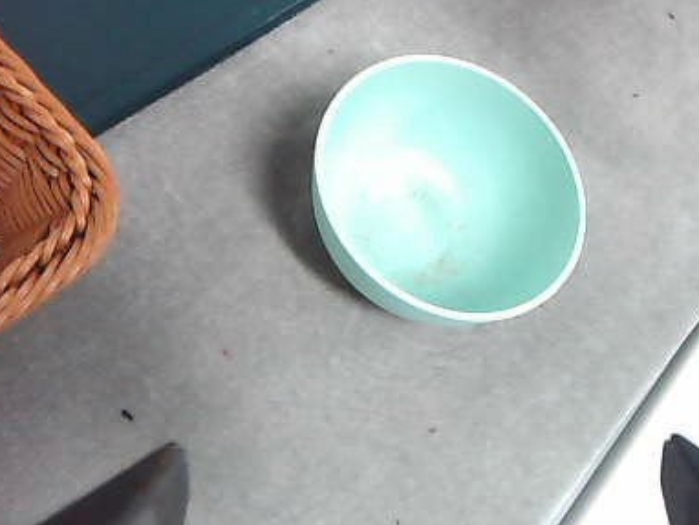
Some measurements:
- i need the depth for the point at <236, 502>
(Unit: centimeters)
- Around 31.9 cm.
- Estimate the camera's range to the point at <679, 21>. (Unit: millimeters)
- Around 497 mm.
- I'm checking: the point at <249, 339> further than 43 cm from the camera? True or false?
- False.
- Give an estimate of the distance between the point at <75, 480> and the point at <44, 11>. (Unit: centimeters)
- Around 19.7 cm.
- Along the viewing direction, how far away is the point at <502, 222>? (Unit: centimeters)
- Around 38.3 cm.
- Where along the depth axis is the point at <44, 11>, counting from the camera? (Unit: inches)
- Around 14.5 in.
